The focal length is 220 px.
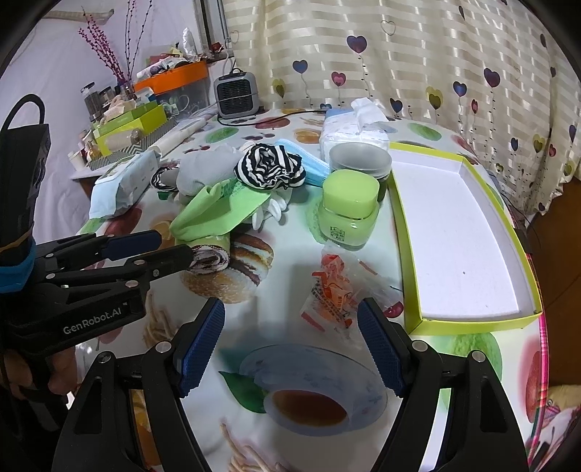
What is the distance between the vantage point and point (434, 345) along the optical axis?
0.451ft

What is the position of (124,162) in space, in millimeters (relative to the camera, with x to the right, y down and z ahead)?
(-297, -146, 304)

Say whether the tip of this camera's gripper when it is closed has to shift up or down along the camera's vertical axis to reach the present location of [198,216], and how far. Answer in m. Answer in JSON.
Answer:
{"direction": "up", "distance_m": 0.060}

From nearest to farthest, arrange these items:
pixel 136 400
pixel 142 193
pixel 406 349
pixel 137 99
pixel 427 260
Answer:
1. pixel 406 349
2. pixel 136 400
3. pixel 427 260
4. pixel 142 193
5. pixel 137 99

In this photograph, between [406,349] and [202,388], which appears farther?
[202,388]

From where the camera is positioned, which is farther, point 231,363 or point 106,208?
point 106,208

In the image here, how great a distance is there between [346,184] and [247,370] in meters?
0.17

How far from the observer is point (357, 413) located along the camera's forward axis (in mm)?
115

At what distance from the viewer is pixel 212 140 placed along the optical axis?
44.6 cm

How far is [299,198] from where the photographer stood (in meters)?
0.27

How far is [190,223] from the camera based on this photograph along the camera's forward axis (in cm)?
18.3

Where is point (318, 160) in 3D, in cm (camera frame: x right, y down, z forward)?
(3.8, -10.7, 27.2)

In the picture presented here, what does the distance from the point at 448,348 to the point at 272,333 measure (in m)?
0.15

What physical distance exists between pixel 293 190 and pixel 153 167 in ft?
0.96

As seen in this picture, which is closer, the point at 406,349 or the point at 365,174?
the point at 406,349

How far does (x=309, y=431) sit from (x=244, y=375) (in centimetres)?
6.4

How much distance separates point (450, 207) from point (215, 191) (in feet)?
0.92

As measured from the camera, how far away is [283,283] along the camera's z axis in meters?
0.20

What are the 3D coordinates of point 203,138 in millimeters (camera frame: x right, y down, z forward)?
(-205, -255, 470)

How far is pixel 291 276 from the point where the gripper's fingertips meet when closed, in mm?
69

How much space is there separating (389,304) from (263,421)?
0.438 feet

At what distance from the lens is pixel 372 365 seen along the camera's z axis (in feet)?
0.46

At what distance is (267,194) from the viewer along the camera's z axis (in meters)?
0.21

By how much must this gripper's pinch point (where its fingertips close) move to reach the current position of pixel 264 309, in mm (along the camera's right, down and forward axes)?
(-21, 18, 50)

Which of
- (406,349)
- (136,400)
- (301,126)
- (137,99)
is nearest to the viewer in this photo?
(406,349)

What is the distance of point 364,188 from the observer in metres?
0.17

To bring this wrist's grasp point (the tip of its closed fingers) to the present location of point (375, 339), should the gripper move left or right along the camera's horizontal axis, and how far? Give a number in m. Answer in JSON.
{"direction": "right", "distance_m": 0.037}
